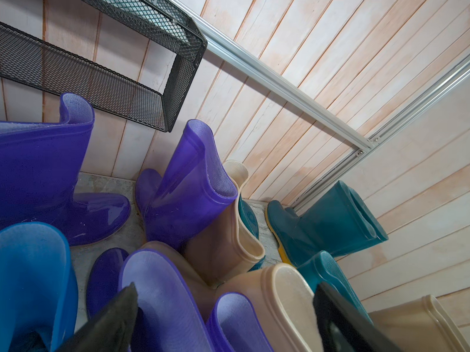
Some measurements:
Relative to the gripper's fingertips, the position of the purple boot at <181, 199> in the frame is higher.
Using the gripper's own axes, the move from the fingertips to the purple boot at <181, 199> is 0.070 m left, 0.077 m down and 0.198 m forward.
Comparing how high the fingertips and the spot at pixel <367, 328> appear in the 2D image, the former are higher.
